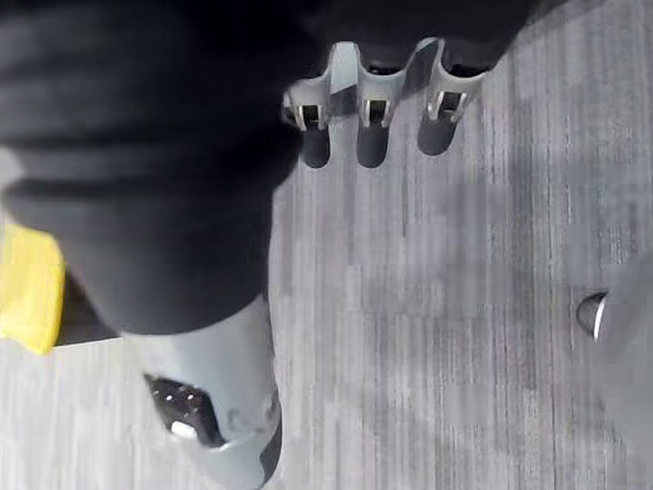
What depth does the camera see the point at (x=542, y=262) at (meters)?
0.561 meters
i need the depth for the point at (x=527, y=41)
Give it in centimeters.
61.2 centimeters
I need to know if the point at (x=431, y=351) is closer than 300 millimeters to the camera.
no
